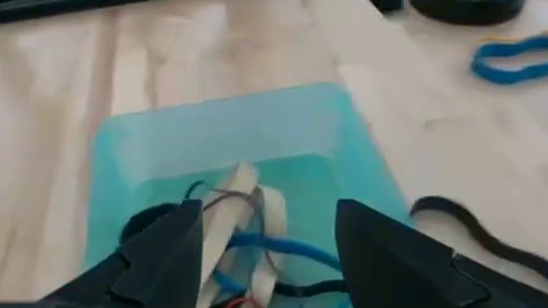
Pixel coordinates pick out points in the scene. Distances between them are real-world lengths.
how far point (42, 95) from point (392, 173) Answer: About 36 cm.
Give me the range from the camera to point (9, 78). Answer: About 45 cm.
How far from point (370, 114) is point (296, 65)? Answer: About 10 cm.
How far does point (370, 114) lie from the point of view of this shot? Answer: About 40 cm.
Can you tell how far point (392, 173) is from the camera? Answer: About 35 cm.
